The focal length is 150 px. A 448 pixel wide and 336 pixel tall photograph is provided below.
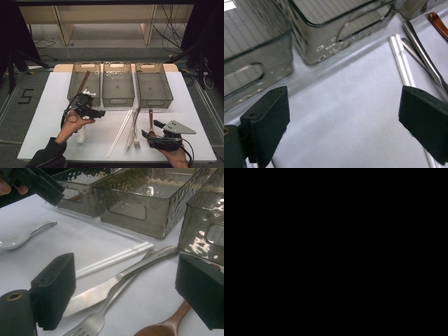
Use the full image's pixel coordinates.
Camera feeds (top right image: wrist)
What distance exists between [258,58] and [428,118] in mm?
117

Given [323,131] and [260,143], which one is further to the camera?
[323,131]

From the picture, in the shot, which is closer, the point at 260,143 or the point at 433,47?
the point at 260,143

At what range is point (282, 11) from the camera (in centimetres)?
12.0

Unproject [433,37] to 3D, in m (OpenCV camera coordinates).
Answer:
(0.161, -0.077, 0.254)

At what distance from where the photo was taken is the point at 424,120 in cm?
7.7

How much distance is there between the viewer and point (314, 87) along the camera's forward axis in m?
0.18

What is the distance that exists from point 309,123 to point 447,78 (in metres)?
0.21

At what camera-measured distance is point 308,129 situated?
166 millimetres

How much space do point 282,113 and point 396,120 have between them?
0.15 metres

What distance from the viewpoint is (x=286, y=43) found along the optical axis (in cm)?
12.1

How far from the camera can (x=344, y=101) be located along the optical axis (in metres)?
0.19

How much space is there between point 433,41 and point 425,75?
0.07m

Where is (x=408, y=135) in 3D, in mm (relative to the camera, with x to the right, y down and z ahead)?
(89, 63, 188)

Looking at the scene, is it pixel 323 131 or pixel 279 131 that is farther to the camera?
pixel 323 131

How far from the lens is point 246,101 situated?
0.16 metres

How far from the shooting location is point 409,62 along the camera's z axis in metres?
0.23

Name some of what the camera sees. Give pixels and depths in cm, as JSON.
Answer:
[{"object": "white chopsticks", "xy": [402, 63], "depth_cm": 22.1}]
